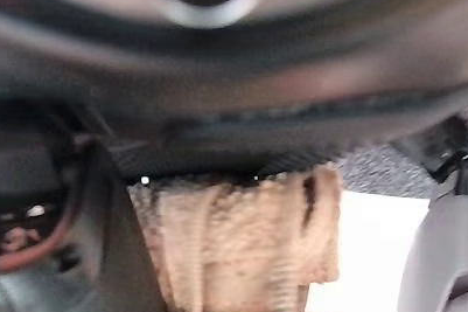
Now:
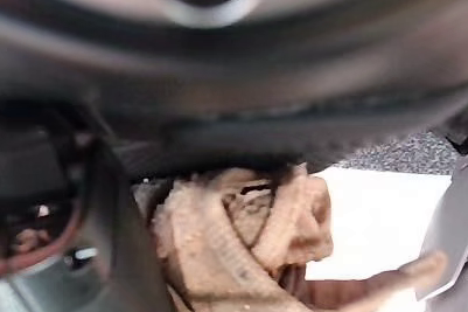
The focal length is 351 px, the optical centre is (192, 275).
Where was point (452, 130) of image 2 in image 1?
[427, 157]
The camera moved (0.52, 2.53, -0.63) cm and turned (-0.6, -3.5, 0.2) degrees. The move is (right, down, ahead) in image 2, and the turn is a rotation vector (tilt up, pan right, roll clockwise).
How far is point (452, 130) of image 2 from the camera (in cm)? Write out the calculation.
In image 1: (427, 157)
Lens distortion: small
With the camera's turn undone = (427, 157) rotated by (0.6, 3.5, -0.2) degrees = (460, 147)
Disparity in y = 147 - 130 = 17 px
Pixels from centre = 147 - 275 = -128 px
Depth = (focal length * move down - pixels from centre * move ahead) / disparity = (351 * 2.53 - (-128) * (-0.63)) / 17 = (888.03 - 80.64) / 17 = 807.39 / 17 = 47.5 cm
